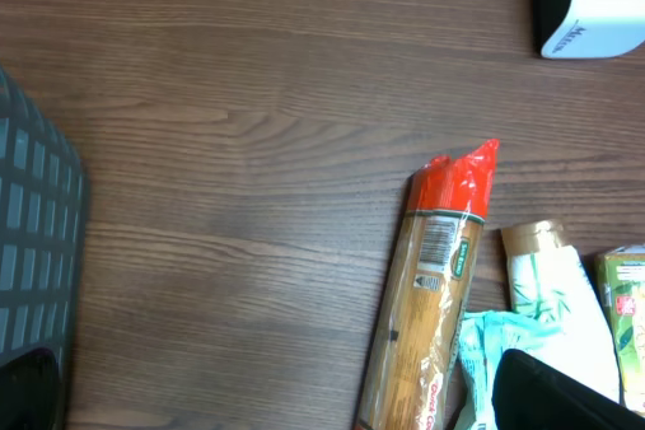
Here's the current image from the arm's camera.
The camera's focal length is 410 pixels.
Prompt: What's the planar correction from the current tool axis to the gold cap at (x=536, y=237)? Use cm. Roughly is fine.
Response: It's 22 centimetres to the right and 9 centimetres down in the gripper's frame.

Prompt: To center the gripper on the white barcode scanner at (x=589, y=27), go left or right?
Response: It's right for the white barcode scanner at (x=589, y=27).

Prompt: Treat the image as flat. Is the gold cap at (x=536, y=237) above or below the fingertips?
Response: In the image, the gold cap at (x=536, y=237) is above the fingertips.

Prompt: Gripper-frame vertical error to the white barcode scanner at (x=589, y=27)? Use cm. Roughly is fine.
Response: It's 7 centimetres up in the gripper's frame.

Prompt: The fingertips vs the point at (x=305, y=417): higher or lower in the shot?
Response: The fingertips are higher in the shot.

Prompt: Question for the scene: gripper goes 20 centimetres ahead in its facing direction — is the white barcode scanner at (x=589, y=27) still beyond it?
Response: Yes

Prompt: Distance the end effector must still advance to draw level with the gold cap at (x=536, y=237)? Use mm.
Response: 236 millimetres or so.

